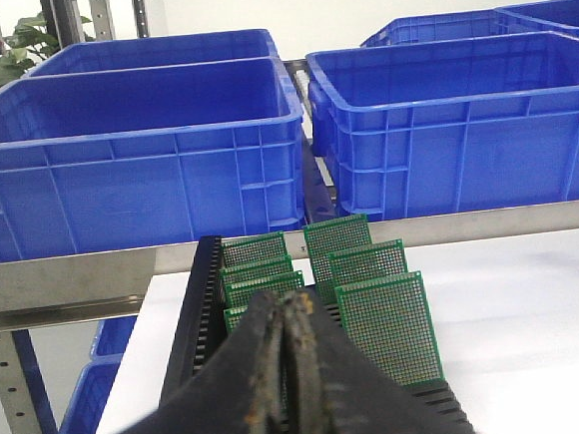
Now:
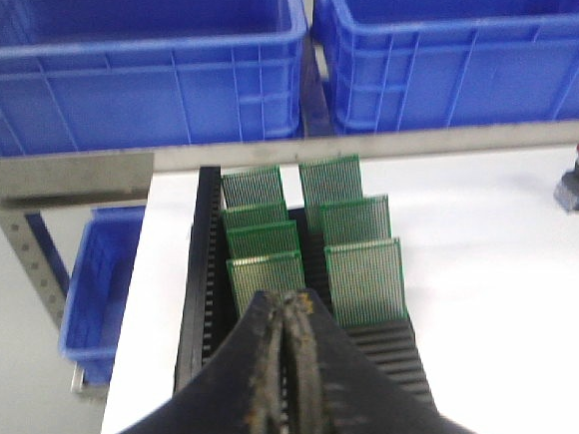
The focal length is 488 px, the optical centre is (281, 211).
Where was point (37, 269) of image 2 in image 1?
[22, 417]
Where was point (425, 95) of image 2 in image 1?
[429, 177]
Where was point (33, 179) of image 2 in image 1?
[27, 286]
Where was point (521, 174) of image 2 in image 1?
[546, 250]
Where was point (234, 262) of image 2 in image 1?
[232, 311]
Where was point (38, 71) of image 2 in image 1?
[44, 164]
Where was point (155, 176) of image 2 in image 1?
[155, 277]
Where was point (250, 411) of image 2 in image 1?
on the gripper
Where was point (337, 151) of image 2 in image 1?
hidden
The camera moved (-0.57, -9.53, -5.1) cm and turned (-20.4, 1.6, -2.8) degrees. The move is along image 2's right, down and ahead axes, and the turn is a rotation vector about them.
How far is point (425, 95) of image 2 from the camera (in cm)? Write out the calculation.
Same point in image 1: (429, 177)
Lens distortion: small
With the camera's turn undone = (429, 177) rotated by (20.4, -1.6, 2.8) degrees = (433, -1)
Shift in y = -1 − 95 = -96 px
Pixels from centre = -1 − 211 = -212 px
Depth = (focal length × move down − pixels from centre × move ahead) / shift = (488 × (-9.53) − (-212) × (-5.1)) / (-96) = (-4650.64 − 1081.2) / (-96) = -5731.84 / (-96) = 59.7 cm
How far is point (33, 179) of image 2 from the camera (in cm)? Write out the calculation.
Same point in image 1: (27, 286)
Lens distortion: small
With the camera's turn undone = (27, 286) rotated by (20.4, -1.6, 2.8) degrees = (7, 97)
Shift in y = 97 − 179 = -82 px
Pixels from centre = 97 − 211 = -114 px
Depth = (focal length × move down − pixels from centre × move ahead) / shift = (488 × (-9.53) − (-114) × (-5.1)) / (-82) = (-4650.64 − 581.4) / (-82) = -5232.04 / (-82) = 63.8 cm
